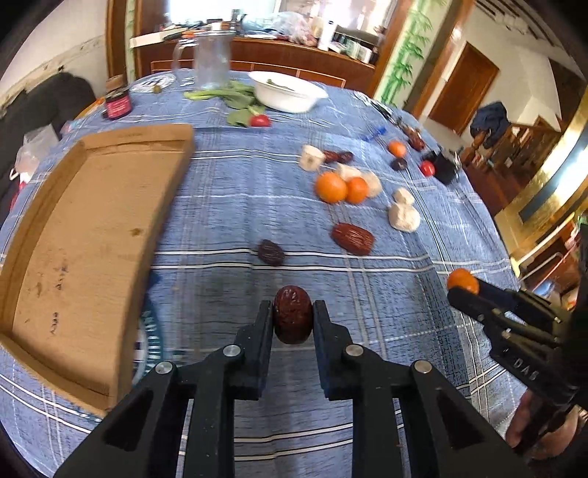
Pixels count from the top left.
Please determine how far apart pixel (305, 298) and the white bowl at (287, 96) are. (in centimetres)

35 cm

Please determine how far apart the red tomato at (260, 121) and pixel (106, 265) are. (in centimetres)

28 cm

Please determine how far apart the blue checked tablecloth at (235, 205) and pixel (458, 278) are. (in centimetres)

22 cm

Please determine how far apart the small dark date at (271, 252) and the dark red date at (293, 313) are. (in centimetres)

9 cm

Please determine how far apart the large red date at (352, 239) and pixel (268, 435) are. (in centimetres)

19 cm

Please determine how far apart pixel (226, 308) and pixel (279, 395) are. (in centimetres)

8 cm

